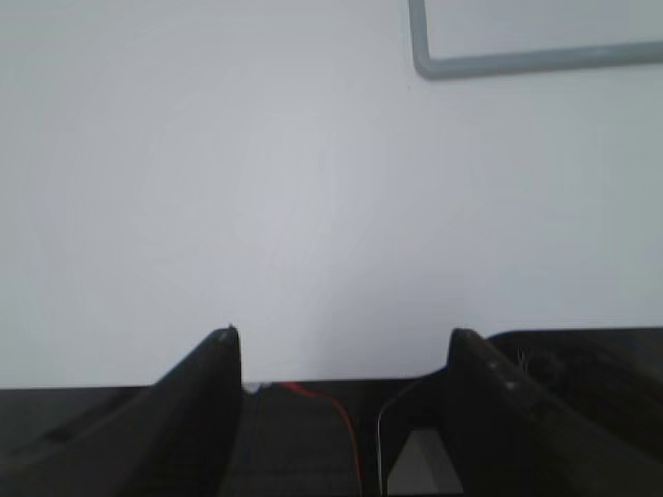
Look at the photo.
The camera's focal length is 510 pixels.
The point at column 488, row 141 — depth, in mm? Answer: ~301 mm
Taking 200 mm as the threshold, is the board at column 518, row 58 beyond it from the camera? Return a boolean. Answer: True
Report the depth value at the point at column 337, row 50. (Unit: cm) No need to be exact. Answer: ~31 cm
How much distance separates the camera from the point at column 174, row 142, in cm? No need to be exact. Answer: ~30 cm
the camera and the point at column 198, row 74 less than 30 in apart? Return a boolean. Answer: True
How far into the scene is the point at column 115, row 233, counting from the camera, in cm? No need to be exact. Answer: ~30 cm
